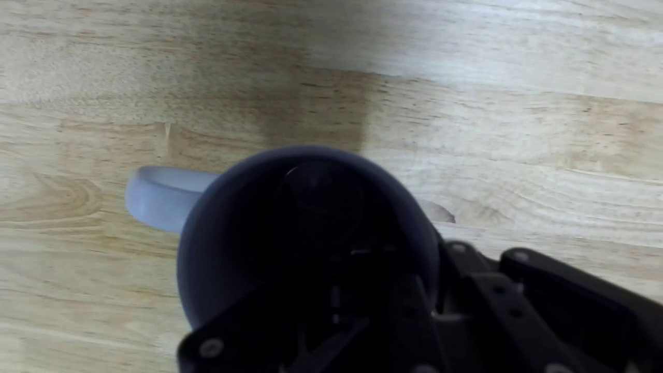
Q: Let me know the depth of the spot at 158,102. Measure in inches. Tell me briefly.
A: 11.2 inches or so.
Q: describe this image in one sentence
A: A wrist camera looks down into a mug on a light wooden surface, with black gripper parts at the bottom of the frame.
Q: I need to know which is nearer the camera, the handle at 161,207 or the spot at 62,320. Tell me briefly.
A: The handle at 161,207 is closer to the camera.
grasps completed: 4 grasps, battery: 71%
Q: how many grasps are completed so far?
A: 4 grasps have been completed.
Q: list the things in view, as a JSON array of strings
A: ["mug", "black gripper", "wooden surface"]
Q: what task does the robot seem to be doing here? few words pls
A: grasping a mug
